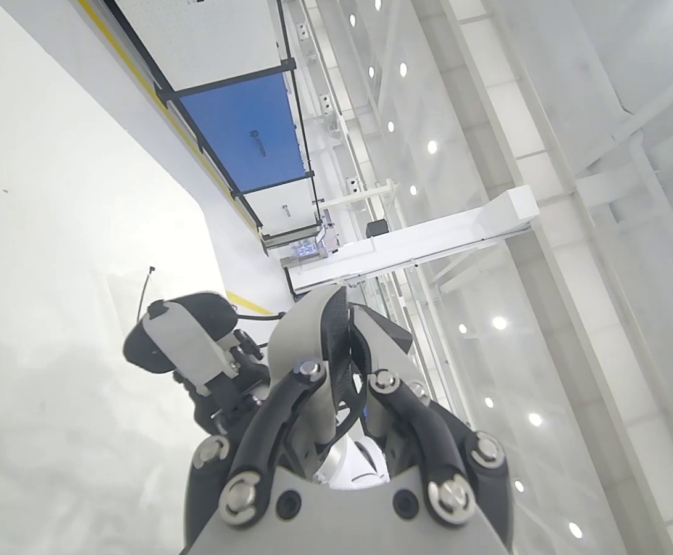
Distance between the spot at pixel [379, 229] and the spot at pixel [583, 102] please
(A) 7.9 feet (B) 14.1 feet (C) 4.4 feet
A

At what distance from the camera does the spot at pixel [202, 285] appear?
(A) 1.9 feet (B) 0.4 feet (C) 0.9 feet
A

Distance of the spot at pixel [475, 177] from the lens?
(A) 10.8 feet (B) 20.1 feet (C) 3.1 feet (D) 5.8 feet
A

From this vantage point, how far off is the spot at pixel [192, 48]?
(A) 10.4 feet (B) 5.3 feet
B

